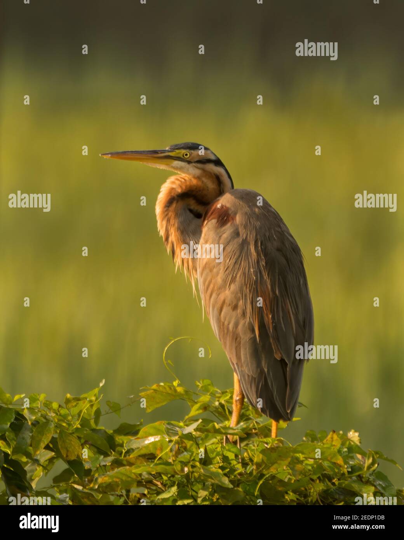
**Estimate how far from the lens the green leaf @ (x=164, y=395) is. Reply in plain English.**
It's roughly 4.9 feet from the lens.

**the depth at the spot at pixel (x=139, y=185)? Reply in plain English.**
Somewhere near 7.2 feet.

**Depth to the spot at pixel (x=373, y=385), please. Reply in plain English.**
That's 7.1 feet.

**What's the z-distance of the spot at pixel (x=169, y=158) from the camera? Reply in plain English.**
Its depth is about 5.9 feet.

**How far is it from the green leaf @ (x=164, y=395) over to the spot at pixel (x=139, y=185)? Reply in plain English.**
2.7 feet or so.

